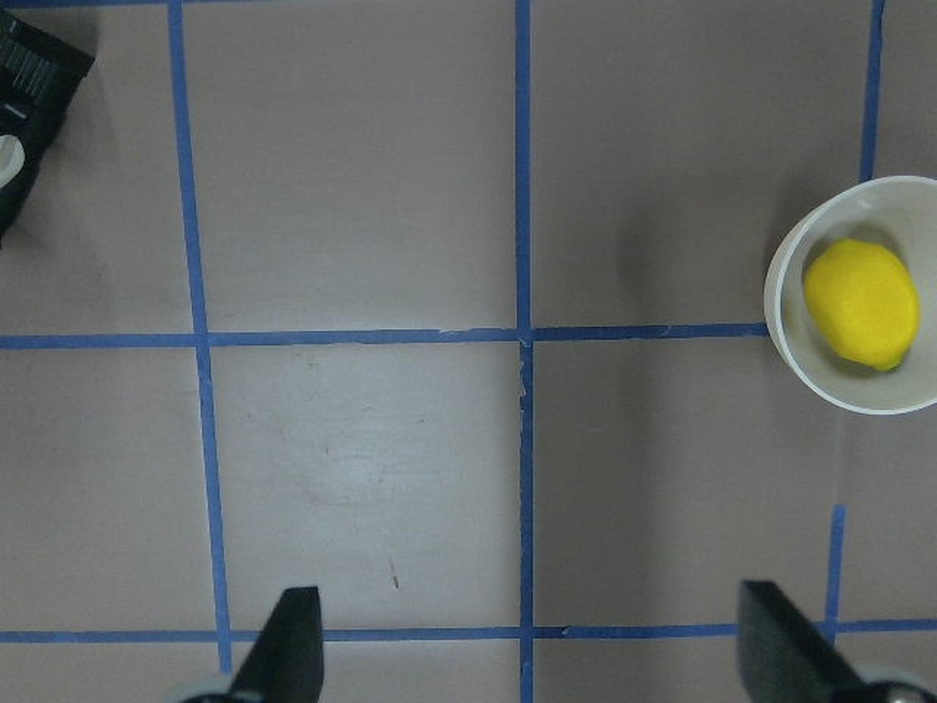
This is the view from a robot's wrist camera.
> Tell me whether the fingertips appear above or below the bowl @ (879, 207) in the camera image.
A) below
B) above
A) below
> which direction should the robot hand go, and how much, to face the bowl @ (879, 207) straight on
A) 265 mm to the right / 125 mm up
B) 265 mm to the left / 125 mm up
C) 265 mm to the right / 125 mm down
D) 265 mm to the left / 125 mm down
A) 265 mm to the right / 125 mm up
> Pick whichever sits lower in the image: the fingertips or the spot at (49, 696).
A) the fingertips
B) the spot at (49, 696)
B) the spot at (49, 696)
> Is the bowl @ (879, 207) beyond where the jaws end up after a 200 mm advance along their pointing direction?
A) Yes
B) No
A) Yes
